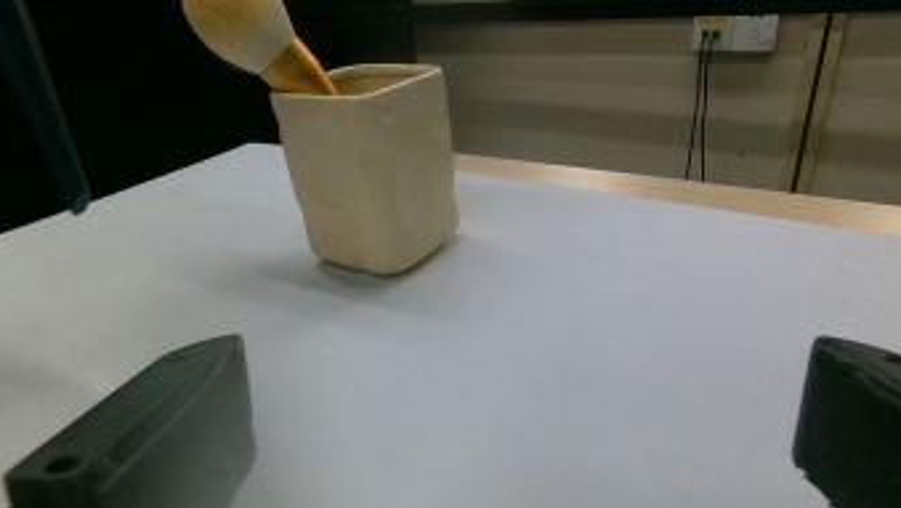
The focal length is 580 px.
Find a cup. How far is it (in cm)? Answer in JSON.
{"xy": [365, 136], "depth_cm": 30.1}
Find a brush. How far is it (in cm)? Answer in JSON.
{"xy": [245, 33], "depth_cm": 29.7}
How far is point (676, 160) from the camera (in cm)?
143.6
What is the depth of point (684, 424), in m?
0.227
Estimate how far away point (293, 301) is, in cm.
34.0
